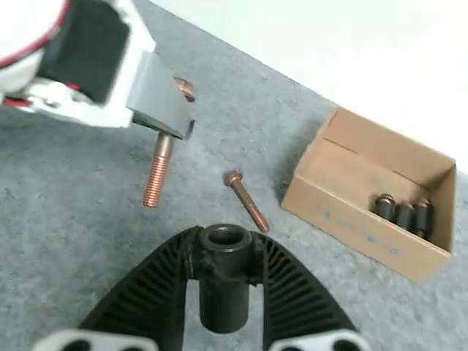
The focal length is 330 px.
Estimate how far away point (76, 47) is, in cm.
10.5
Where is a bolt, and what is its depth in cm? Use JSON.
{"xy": [232, 178], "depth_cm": 34.8}
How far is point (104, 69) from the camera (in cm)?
11.6
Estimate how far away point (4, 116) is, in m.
0.362
